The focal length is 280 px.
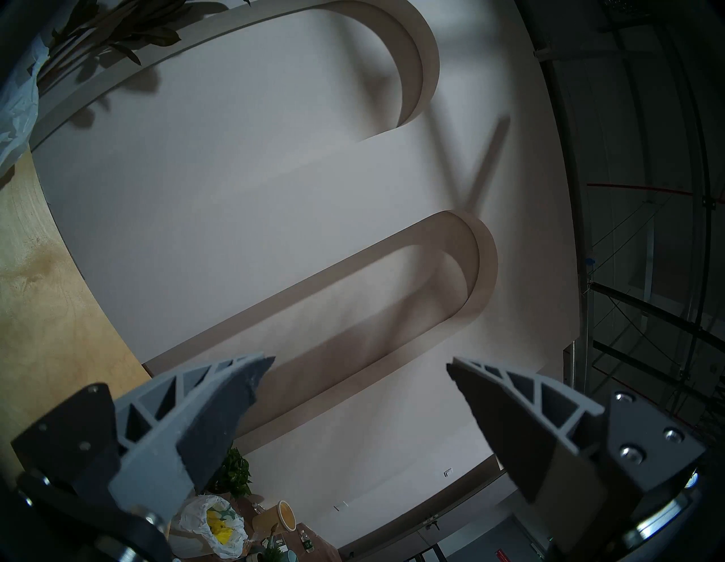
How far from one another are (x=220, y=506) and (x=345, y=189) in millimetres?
1543

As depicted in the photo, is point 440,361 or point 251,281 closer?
point 251,281

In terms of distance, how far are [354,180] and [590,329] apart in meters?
2.70

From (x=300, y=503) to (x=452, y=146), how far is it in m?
2.56

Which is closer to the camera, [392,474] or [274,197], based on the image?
[274,197]

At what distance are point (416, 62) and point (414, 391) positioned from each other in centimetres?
207.0

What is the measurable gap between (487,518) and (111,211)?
6.13 metres

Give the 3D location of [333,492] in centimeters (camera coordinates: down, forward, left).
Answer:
(157.2, 185.9, 18.2)

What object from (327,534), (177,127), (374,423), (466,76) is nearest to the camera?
(177,127)

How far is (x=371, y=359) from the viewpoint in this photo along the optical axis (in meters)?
1.88

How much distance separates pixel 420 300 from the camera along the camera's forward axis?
6.179ft

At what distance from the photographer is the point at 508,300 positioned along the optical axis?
6.232 feet

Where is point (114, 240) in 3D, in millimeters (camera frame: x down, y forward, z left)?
(-195, 1220, 1232)

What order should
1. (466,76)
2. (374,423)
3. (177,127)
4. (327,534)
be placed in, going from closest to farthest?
(177,127), (466,76), (374,423), (327,534)

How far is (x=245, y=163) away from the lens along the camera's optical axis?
4.392ft

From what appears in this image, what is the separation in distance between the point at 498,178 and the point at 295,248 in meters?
1.29

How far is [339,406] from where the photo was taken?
1663 millimetres

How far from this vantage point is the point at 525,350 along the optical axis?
211.1cm

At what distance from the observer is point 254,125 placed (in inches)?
51.47

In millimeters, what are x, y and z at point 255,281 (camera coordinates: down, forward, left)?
(11, 1318, 498)

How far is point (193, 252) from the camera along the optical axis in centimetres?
119.8

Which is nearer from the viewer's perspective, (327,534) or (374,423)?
(374,423)

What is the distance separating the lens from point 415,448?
78.86 inches
